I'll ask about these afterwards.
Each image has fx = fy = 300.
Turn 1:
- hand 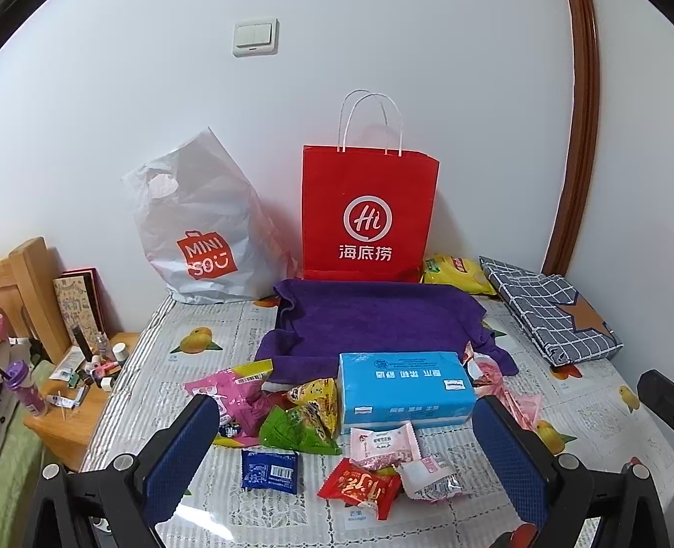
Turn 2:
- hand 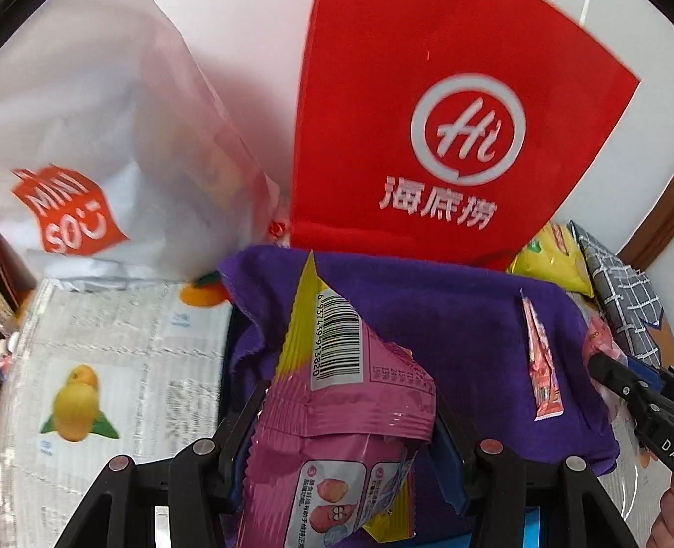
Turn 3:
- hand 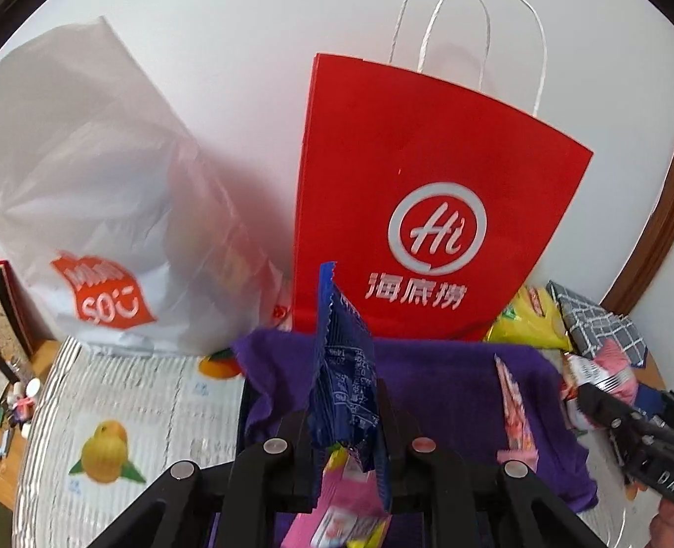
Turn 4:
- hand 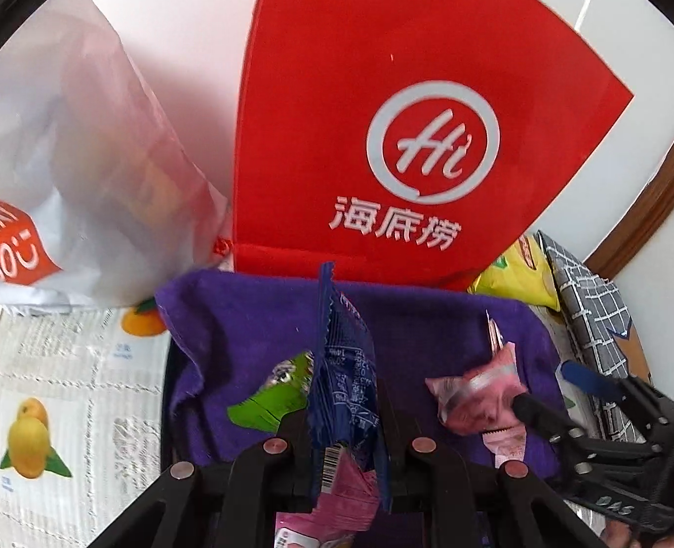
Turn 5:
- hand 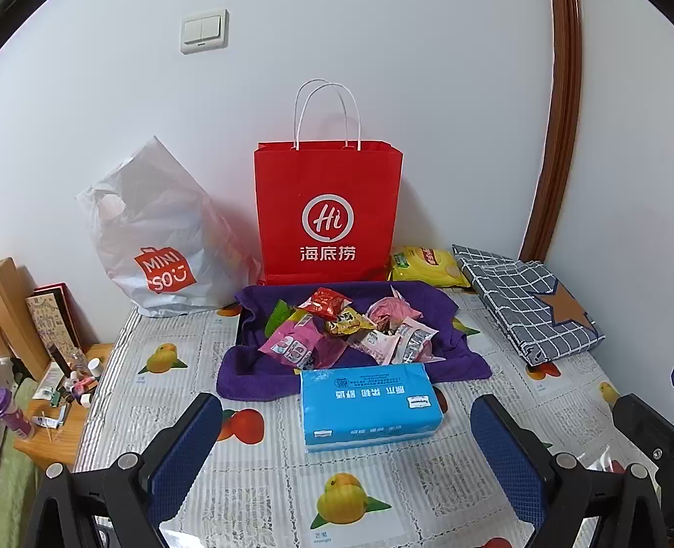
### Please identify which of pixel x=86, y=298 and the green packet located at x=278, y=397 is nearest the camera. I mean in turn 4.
The green packet located at x=278, y=397 is closer.

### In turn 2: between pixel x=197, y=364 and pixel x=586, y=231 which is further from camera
It would be pixel x=586, y=231.

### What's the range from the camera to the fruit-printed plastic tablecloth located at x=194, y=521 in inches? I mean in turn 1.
Somewhere near 7.7 inches.

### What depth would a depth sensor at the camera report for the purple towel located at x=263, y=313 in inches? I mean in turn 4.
The depth is 8.7 inches.

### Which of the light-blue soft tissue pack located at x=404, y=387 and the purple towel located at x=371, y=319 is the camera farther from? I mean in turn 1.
The purple towel, it's more distant.

